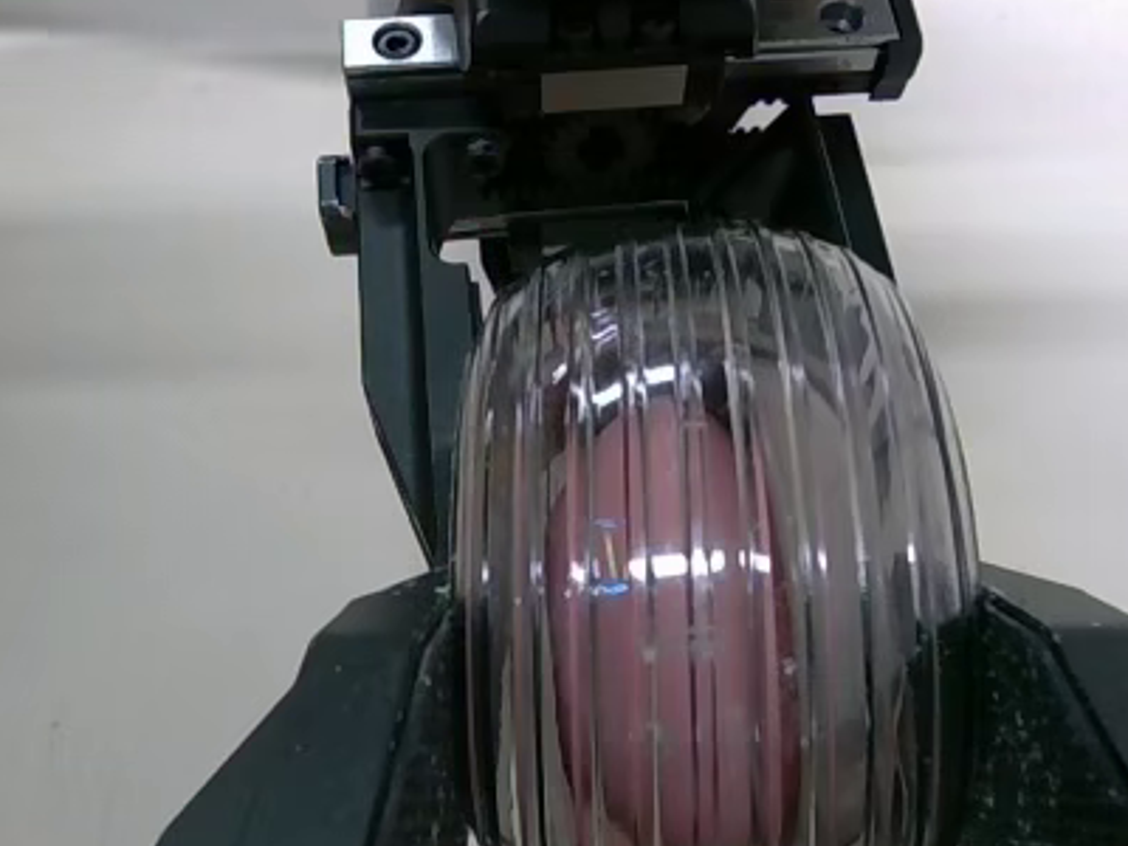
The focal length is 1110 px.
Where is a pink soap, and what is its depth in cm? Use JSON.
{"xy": [666, 599], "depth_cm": 8.1}
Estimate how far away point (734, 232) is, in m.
0.102
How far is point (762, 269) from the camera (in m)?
0.095
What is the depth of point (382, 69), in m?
0.130
